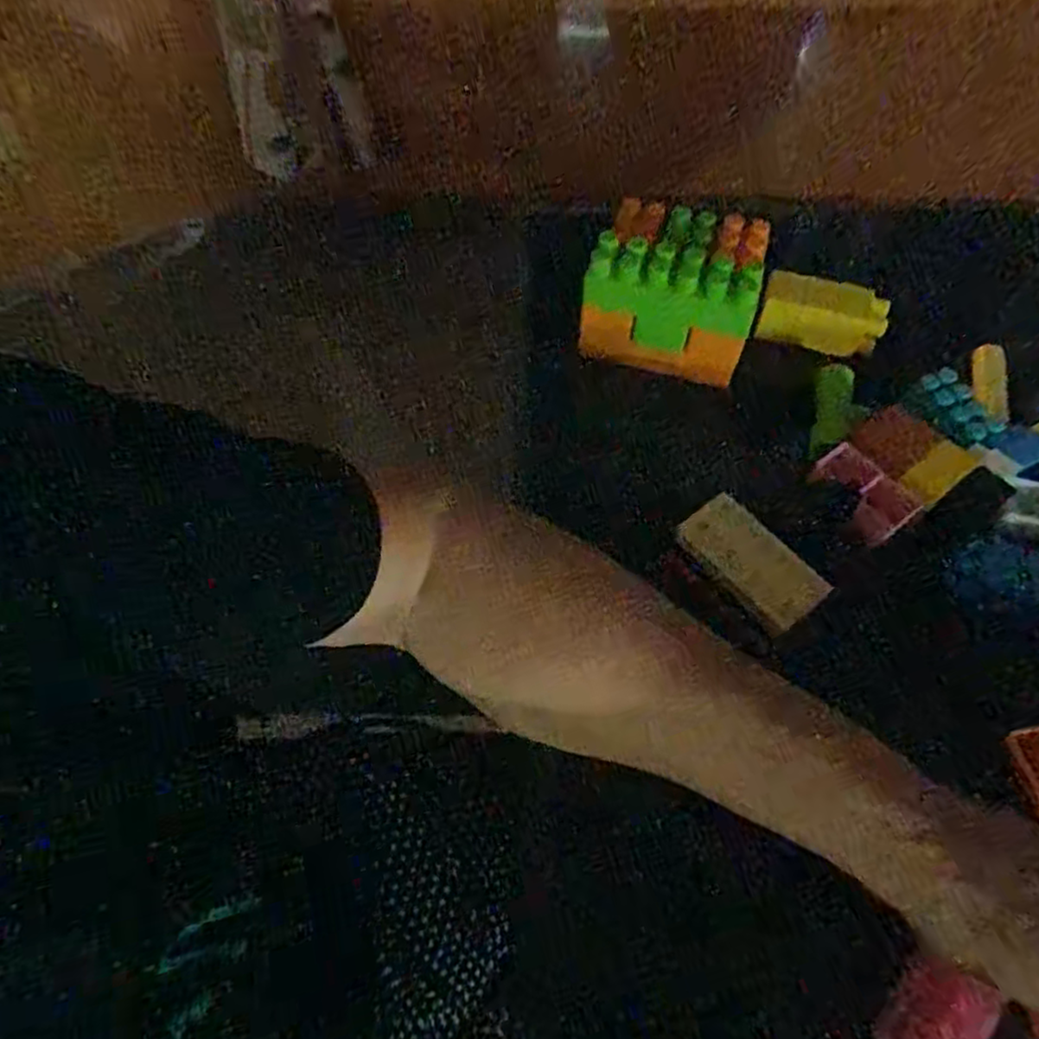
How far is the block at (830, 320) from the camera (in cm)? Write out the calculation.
Edge pixels: (763, 301), (886, 331)
True size: about 7.4 cm
Size in pixels = sqrt((886 - 763)^2 + (331 - 301)^2) = 127 px
Focal length: about 690 px
Distance from the camera = focal length * true size / size in pixels = 690 * 7.4 / 127 = 40.2 cm
